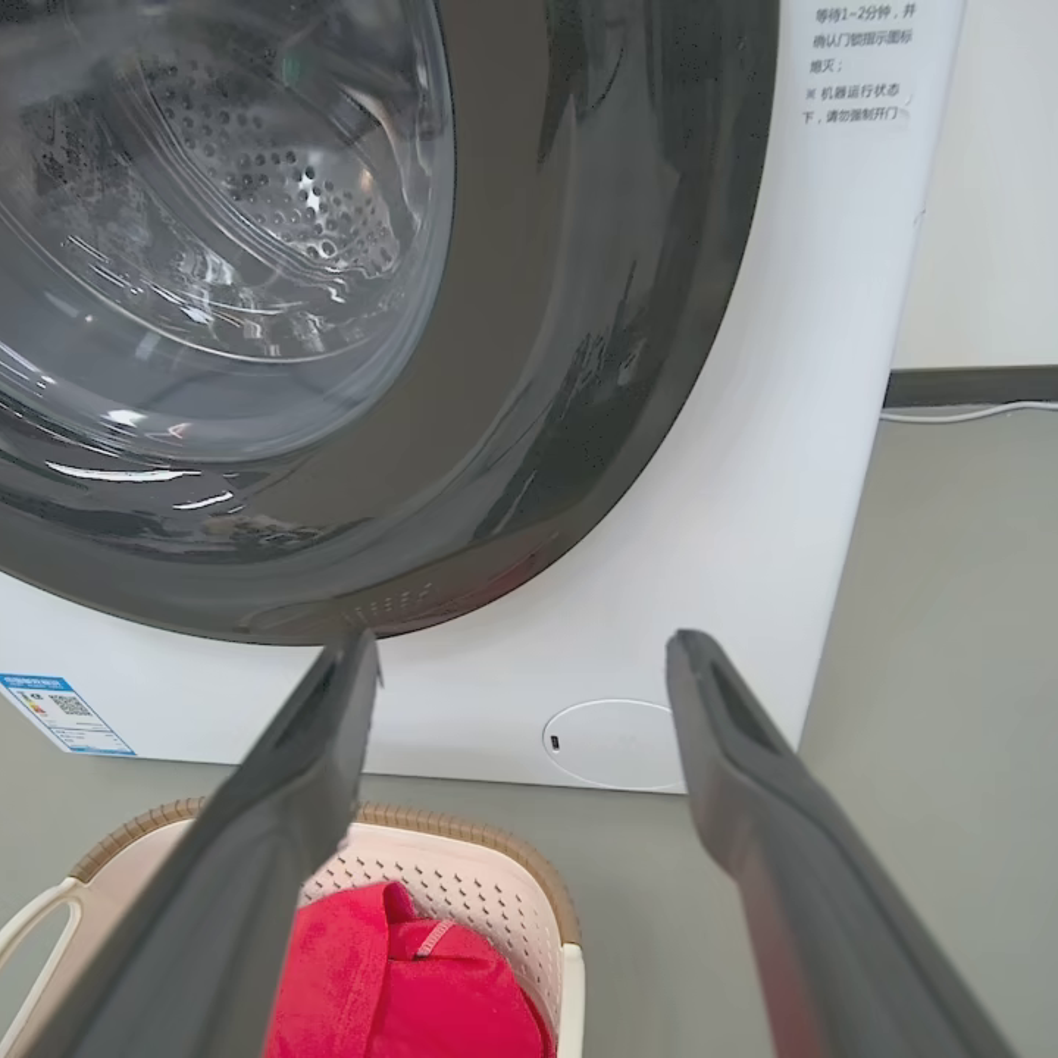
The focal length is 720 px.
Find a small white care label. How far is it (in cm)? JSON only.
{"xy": [860, 56], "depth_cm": 20.5}
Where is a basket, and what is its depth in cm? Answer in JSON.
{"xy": [475, 876], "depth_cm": 40.4}
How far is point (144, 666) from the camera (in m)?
0.499
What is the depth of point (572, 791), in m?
0.533
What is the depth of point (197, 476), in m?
0.350
